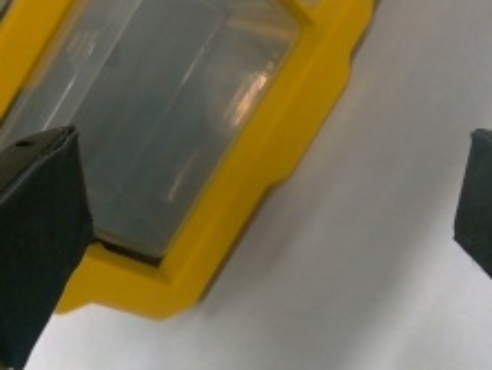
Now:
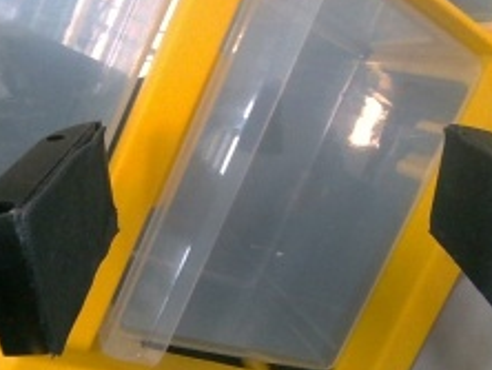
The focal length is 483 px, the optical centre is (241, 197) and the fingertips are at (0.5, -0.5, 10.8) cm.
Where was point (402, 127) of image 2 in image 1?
[242, 74]
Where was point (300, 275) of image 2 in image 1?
[138, 177]
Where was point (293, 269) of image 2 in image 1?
[132, 171]
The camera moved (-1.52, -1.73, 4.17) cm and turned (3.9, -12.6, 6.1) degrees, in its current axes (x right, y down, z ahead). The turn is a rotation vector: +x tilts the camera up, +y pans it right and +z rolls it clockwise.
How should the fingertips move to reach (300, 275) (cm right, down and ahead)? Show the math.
In image 1: (138, 177)
Lens distortion: small
Without the rotation = (138, 177) rotated by (-3.9, 12.6, -6.1) degrees = (246, 215)
Parallax in y = 215 - 275 = -60 px
Pixels from centre = 215 - 197 = 18 px
Depth = (focal length * move down - pixels from centre * move ahead) / parallax = (483 * (-1.73) - 18 * 4.17) / (-60) = (-835.59 - 75.06) / (-60) = -910.65 / (-60) = 15.2 cm
Right of the camera = (x - centre x) * depth / focal length = (300 - 241) * 15.2 / 483 = 1.9 cm
Down from the camera = (y - centre y) * depth / focal length = (275 - 197) * 15.2 / 483 = 2.5 cm
Offset = (right, down, depth) - fingertips = (1.9, 2.5, 15.2) - (0.5, -0.5, 10.8) = (1.4, 3.0, 4.4) cm
Between the fingers? no
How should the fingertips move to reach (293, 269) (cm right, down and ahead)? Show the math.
In image 1: (132, 171)
Lens distortion: small
Without the rotation = (132, 171) rotated by (-3.9, 12.6, -6.1) degrees = (240, 210)
Parallax in y = 210 - 269 = -59 px
Pixels from centre = 210 - 197 = 13 px
Depth = (focal length * move down - pixels from centre * move ahead) / parallax = (483 * (-1.73) - 13 * 4.17) / (-59) = (-835.59 - 54.21) / (-59) = -889.8 / (-59) = 15.1 cm
Right of the camera = (x - centre x) * depth / focal length = (293 - 241) * 15.1 / 483 = 1.6 cm
Down from the camera = (y - centre y) * depth / focal length = (269 - 197) * 15.1 / 483 = 2.3 cm
Offset = (right, down, depth) - fingertips = (1.6, 2.3, 15.1) - (0.5, -0.5, 10.8) = (1.1, 2.8, 4.3) cm
Between the fingers? no
